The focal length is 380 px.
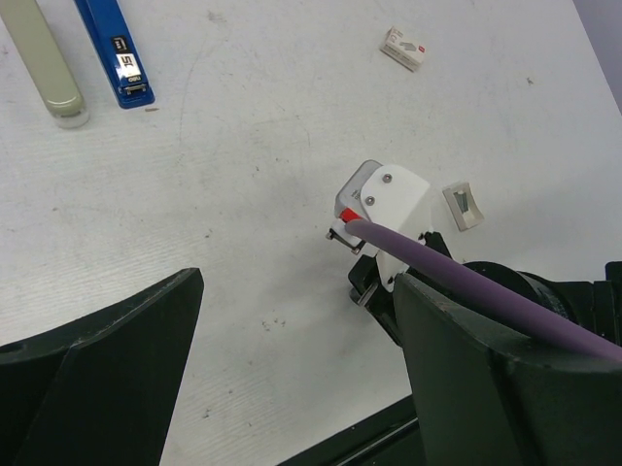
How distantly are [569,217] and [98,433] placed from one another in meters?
0.607

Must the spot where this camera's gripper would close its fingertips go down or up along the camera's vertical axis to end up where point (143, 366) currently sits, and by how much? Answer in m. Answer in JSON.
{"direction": "down", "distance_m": 0.017}

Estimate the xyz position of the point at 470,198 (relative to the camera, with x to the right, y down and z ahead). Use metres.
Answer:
(0.195, -0.047, 0.459)

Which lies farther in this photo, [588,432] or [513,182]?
[513,182]

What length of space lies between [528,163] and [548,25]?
0.259 meters

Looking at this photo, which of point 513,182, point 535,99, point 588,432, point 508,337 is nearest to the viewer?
point 588,432

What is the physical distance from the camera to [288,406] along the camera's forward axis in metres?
0.348

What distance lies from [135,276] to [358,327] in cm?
21.5

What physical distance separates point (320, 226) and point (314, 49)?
20.7cm

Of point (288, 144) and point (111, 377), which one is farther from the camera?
point (288, 144)

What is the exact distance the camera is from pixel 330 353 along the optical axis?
37.1cm

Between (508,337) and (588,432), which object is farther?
(508,337)

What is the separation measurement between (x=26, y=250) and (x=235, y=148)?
0.650 ft

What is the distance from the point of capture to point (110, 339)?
84 millimetres

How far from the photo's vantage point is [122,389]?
89 millimetres

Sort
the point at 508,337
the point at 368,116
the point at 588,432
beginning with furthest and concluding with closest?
the point at 368,116 → the point at 508,337 → the point at 588,432

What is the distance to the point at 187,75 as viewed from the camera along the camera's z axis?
0.376m

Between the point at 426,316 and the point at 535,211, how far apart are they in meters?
0.483

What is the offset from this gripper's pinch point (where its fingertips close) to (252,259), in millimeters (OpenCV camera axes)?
(-49, 4, 213)

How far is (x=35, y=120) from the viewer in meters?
0.322

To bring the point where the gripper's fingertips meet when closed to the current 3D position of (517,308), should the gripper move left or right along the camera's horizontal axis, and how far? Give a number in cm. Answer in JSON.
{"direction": "right", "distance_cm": 5.9}

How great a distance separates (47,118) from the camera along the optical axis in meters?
0.326

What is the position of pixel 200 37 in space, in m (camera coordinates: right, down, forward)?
(-0.111, -0.206, 0.389)

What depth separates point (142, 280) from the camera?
32.6 cm

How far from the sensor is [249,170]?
0.379m

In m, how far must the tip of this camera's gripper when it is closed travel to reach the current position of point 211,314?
0.214

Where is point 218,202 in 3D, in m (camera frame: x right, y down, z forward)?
(-0.086, -0.033, 0.362)
